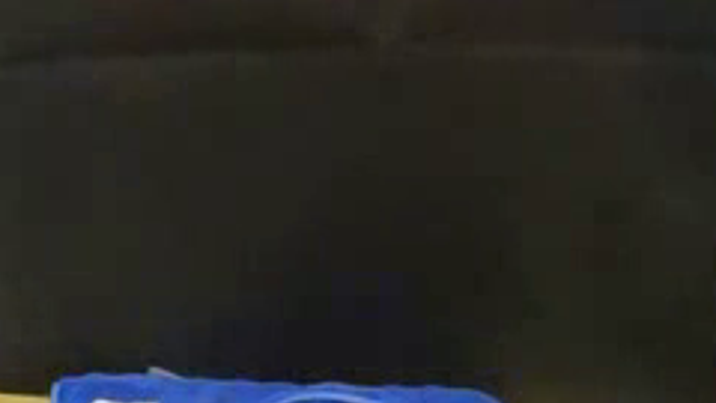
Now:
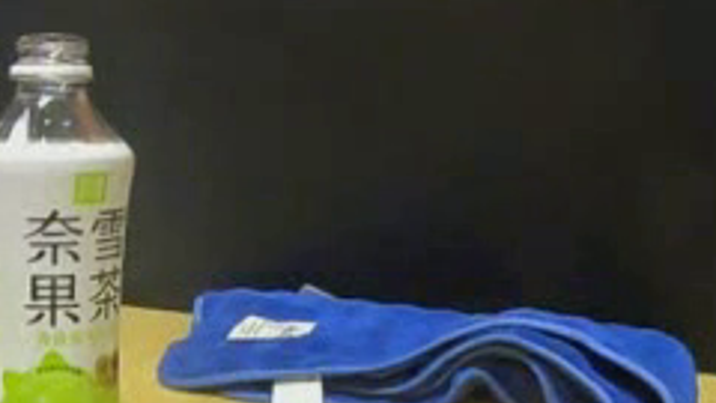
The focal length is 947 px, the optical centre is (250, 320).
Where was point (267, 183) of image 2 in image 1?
[100, 278]
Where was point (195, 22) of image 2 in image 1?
[31, 131]
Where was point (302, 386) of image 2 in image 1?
out of view
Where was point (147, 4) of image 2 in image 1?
out of view
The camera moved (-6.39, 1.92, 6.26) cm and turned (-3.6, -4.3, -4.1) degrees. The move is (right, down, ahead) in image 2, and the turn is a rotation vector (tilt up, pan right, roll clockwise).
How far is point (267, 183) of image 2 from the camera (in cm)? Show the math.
In image 1: (100, 278)
Lens distortion: too large to triangulate
Depth by eye ≈ 67.2 cm
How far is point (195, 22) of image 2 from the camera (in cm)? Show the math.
In image 1: (31, 131)
Lens distortion: too large to triangulate
Depth by eye ≈ 65.0 cm
